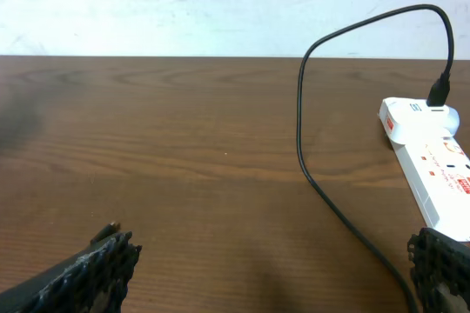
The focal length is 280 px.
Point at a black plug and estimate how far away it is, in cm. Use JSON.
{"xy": [439, 90], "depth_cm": 28.9}
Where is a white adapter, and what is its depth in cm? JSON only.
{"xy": [465, 213], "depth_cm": 23.2}
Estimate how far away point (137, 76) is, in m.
0.511
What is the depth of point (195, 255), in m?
0.236
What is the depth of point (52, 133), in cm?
38.3
